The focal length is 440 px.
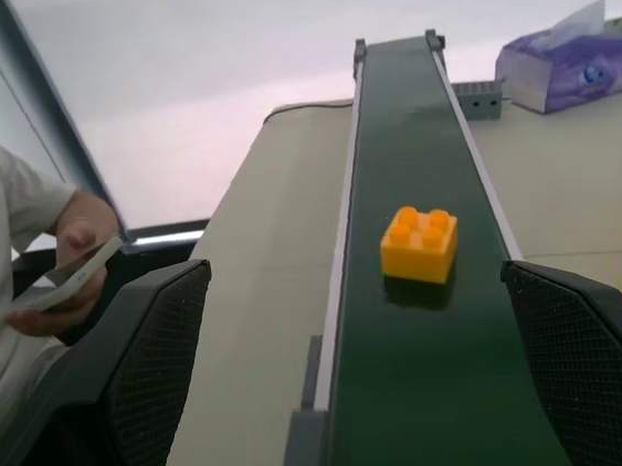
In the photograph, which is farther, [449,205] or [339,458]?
[449,205]

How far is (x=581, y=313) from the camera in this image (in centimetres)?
7.2

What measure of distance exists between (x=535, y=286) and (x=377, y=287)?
0.411 feet

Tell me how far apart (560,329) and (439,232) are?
13.1cm

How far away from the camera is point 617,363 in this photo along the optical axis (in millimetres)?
63

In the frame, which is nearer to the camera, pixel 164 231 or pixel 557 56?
pixel 557 56

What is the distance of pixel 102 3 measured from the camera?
85.2cm

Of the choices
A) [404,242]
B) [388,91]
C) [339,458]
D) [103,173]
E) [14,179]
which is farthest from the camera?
[103,173]

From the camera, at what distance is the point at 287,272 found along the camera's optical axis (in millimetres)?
357

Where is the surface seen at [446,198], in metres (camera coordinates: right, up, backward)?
(0.083, 0.021, -0.266)

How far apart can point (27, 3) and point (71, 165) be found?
34.7 centimetres

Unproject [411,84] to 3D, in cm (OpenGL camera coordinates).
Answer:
(10.7, 15.8, -46.4)

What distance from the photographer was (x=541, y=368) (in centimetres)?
8.5

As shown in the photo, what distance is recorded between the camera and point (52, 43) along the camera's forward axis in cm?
90.2

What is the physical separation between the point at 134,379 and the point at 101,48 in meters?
1.010

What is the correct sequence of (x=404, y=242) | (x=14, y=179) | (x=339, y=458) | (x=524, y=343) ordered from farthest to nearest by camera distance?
(x=14, y=179) > (x=404, y=242) > (x=339, y=458) > (x=524, y=343)

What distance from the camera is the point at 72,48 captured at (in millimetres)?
904

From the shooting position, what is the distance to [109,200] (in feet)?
3.620

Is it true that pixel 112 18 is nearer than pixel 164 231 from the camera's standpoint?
Yes

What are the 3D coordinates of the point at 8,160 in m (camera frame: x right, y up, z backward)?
(-0.480, 0.115, -0.695)

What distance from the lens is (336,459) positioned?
143mm

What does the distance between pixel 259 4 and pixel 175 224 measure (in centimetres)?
56.8

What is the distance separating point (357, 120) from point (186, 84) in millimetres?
640
